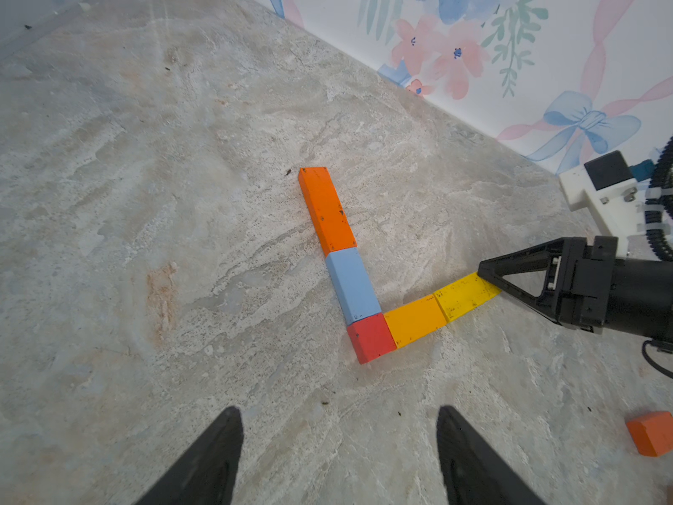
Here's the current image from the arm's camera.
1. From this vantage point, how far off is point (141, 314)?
19.4cm
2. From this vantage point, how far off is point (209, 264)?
22.4cm
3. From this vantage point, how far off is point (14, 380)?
16.1cm
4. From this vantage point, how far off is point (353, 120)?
36.2cm
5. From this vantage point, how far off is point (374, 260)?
27.8cm
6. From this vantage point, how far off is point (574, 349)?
31.8cm
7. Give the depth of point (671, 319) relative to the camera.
19.6cm
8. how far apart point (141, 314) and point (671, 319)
37.1cm
